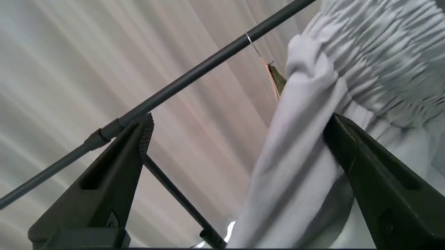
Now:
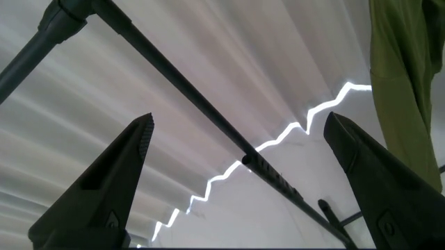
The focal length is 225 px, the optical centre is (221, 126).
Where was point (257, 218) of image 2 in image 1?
out of view
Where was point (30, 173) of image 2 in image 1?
[15, 229]
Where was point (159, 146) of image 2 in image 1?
[143, 212]
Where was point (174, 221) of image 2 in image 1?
out of view
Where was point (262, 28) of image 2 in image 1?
[240, 121]
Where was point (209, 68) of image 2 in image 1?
[195, 148]
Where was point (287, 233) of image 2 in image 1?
out of view
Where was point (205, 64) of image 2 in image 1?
[192, 145]
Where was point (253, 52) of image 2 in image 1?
[232, 138]
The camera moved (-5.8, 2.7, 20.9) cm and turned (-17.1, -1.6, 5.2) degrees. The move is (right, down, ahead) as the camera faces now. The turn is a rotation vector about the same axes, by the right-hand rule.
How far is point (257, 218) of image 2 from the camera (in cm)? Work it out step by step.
Match in image 1: out of view, so can't triangulate
Depth by eye ≈ 119.9 cm
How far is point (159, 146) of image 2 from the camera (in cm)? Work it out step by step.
Match in image 1: (143, 212)
Lens distortion: small
Without the rotation = (143, 212) rotated by (17.1, 1.6, -5.2) degrees = (160, 146)
Disparity in x = 160 - 159 = 1 px, too small to triangulate
Depth by eye ≈ 123.5 cm
